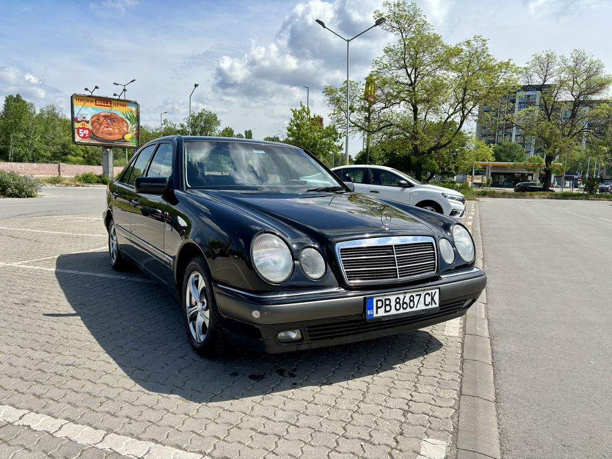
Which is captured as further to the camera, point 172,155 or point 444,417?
point 172,155

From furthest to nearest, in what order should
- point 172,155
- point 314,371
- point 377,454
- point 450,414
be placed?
1. point 172,155
2. point 314,371
3. point 450,414
4. point 377,454

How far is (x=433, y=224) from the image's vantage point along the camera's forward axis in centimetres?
356

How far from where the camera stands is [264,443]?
2277mm

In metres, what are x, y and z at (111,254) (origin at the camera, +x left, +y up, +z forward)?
(2.52, -0.33, 6.02)

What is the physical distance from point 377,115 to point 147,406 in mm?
30809

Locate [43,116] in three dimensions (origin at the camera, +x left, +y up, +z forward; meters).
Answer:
(43.19, 18.60, 76.44)

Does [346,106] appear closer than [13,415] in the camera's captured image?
No

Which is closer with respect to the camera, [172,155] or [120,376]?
[120,376]

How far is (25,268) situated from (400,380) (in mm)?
5146

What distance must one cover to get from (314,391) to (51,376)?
1.67 meters

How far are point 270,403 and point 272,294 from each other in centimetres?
64

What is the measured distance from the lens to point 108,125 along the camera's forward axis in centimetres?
3812

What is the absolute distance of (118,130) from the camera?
38594mm

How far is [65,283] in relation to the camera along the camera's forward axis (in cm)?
528

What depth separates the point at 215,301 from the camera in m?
2.93

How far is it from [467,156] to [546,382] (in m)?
31.7

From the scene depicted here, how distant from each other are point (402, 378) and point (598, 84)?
166ft

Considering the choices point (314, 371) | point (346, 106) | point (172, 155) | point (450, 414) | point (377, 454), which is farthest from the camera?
point (346, 106)

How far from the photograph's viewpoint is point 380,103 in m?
31.1

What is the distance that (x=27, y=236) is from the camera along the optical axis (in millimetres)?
8703

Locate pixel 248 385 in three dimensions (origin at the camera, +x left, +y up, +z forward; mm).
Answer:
(356, -974, 2891)

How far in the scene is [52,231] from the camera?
9.42 meters
